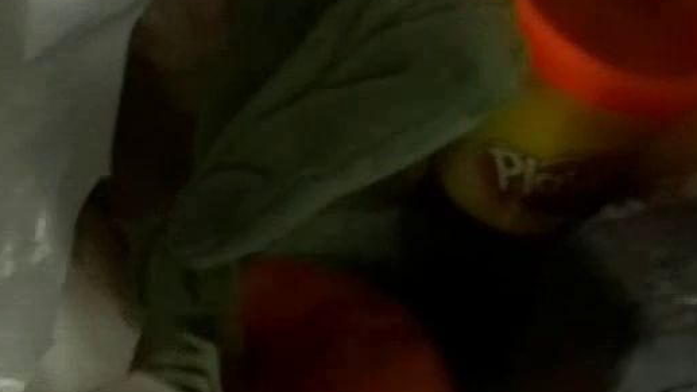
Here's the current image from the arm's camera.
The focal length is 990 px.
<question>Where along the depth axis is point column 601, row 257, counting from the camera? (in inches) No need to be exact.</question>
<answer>About 7 inches.</answer>
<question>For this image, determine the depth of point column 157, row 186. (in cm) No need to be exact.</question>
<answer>About 32 centimeters.</answer>
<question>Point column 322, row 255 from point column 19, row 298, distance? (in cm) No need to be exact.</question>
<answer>About 8 centimeters.</answer>
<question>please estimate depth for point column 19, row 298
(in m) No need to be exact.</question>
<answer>About 0.25 meters.</answer>
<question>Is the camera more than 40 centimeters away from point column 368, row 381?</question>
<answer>No.</answer>
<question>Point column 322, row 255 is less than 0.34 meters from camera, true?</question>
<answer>Yes.</answer>
